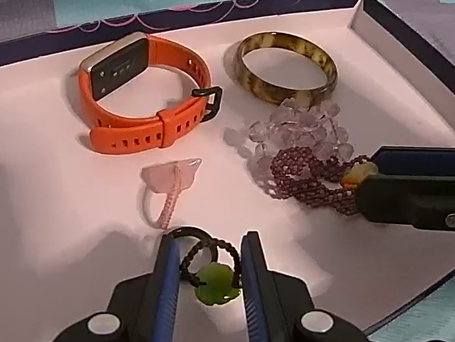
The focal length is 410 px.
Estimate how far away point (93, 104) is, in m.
0.178
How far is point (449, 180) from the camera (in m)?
0.122
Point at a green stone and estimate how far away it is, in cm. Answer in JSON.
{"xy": [216, 289], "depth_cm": 13.1}
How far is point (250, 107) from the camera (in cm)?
21.3
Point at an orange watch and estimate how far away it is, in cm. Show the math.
Pixel: (121, 60)
Edges: (83, 104), (210, 77)
Size in the image = √((210 - 83)² + (104 - 77)²) = 130 px
Physical size ≈ 6.4 cm
Depth = focal length × physical size / size in the image = 410 × 6.4 / 130 = 20.2 cm
